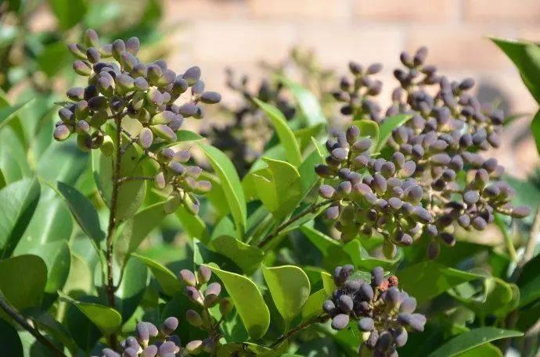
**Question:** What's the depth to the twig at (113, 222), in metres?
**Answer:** 0.855 metres.

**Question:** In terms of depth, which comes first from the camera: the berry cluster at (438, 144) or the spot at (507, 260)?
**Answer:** The berry cluster at (438, 144).

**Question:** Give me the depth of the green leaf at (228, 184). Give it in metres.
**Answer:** 0.881 metres.

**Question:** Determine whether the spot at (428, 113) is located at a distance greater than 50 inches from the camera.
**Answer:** No.

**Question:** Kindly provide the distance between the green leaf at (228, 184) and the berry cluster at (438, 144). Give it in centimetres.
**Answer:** 14.2 centimetres.

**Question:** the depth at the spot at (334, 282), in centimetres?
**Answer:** 80.0 centimetres.

